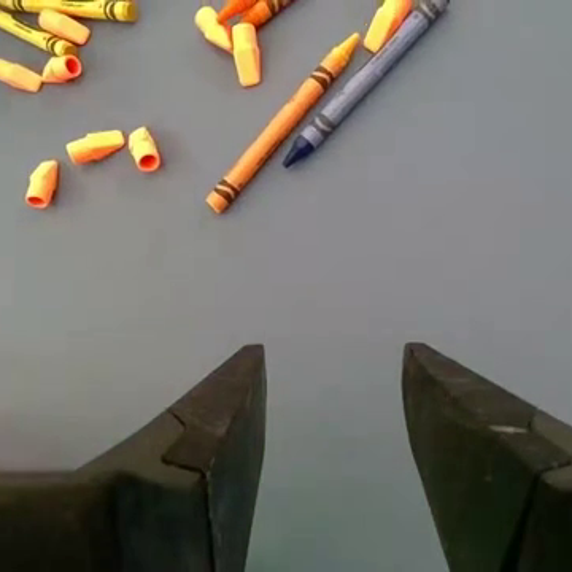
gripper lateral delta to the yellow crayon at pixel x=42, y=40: left 14 cm
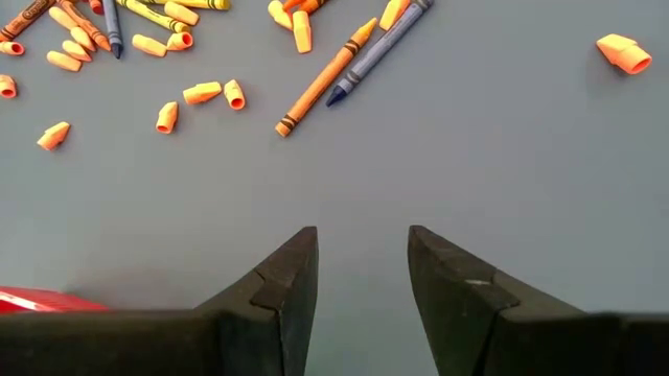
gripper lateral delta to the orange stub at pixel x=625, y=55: right 13 cm
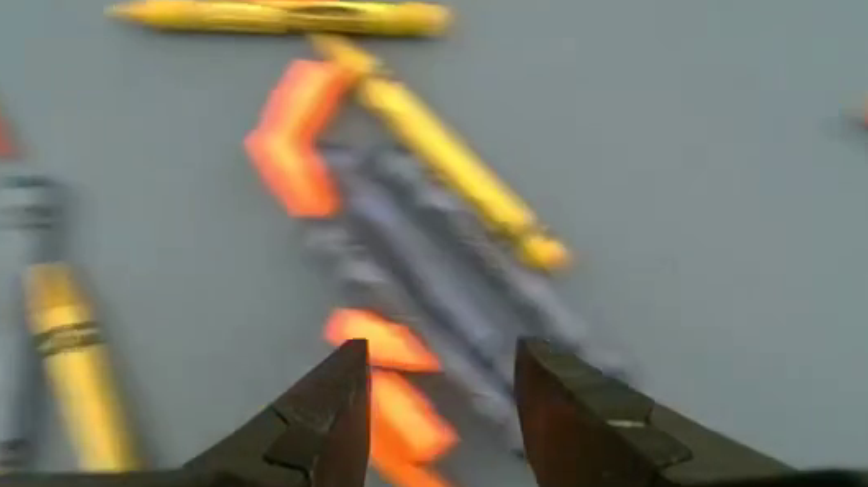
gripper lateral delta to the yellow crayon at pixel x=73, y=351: left 9 cm
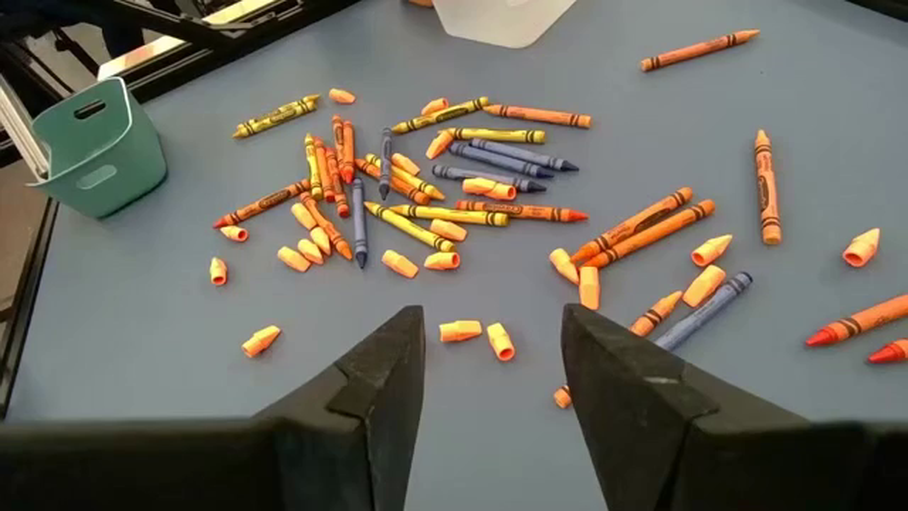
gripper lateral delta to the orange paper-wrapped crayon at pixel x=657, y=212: right 12 cm
